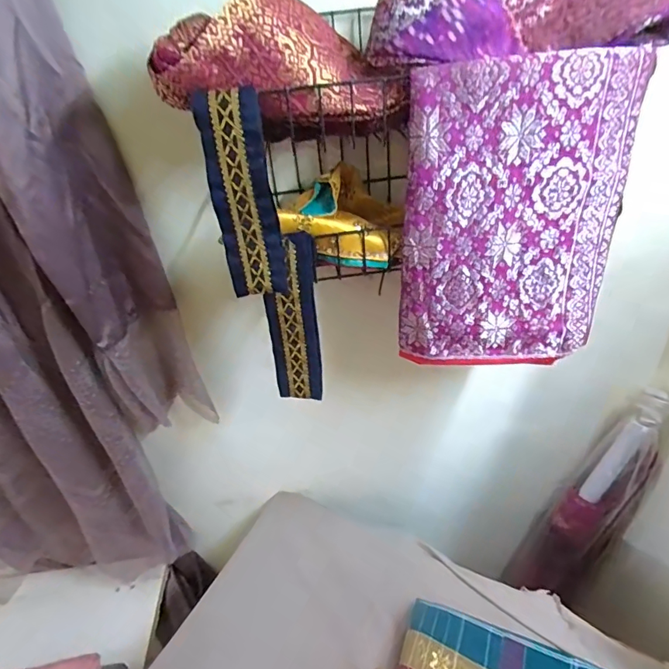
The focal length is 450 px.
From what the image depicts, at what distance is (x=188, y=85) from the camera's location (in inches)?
13.87

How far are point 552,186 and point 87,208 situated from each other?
45.7 cm

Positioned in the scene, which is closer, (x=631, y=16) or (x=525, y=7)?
(x=631, y=16)

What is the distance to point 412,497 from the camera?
0.93 m

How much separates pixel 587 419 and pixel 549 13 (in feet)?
2.15

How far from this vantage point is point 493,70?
0.37 m

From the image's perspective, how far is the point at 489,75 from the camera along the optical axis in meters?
0.37

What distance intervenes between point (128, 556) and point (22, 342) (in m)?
0.47

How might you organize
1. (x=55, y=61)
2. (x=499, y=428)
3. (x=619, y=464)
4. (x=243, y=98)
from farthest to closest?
(x=499, y=428) > (x=619, y=464) > (x=55, y=61) > (x=243, y=98)

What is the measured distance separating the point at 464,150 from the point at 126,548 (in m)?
0.81

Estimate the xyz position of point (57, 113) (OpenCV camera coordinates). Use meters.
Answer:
(-0.255, -0.204, 0.411)

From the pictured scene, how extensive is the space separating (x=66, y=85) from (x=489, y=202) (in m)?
0.41

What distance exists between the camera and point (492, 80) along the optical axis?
1.215 feet

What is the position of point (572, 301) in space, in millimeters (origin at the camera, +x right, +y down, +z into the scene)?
(251, -35, 471)

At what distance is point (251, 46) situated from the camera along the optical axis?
1.159 ft

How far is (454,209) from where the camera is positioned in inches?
16.47

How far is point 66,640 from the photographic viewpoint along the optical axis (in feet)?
2.40

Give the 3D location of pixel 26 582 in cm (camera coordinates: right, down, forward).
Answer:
(-52.0, 41.8, 75.3)

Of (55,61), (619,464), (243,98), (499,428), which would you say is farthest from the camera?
(499,428)

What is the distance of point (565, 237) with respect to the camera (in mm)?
444

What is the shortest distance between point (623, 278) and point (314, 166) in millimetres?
524

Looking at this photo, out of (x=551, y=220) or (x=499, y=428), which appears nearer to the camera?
(x=551, y=220)

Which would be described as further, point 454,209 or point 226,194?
point 454,209
